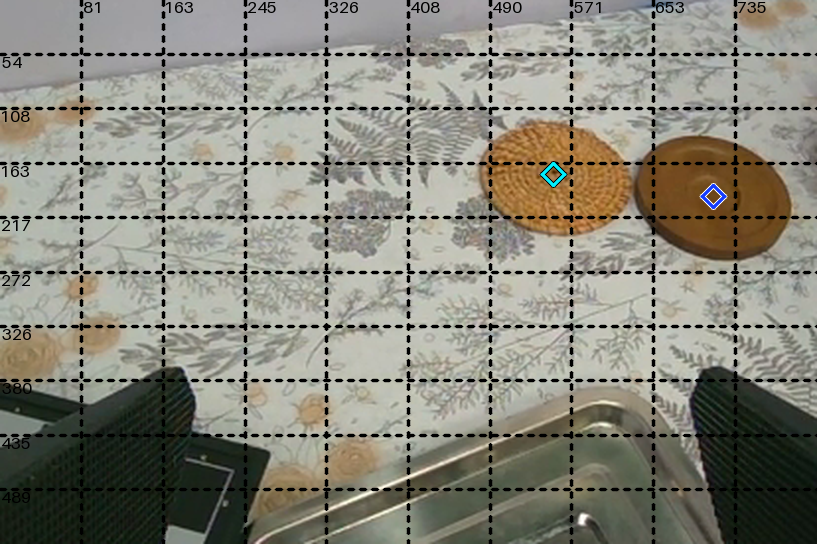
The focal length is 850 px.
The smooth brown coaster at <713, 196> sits 60.3 centimeters from the camera.
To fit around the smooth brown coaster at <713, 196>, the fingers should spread 11.0 centimeters.
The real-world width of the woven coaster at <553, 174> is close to 10.7 centimeters.
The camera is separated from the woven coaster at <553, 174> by 61.0 centimeters.
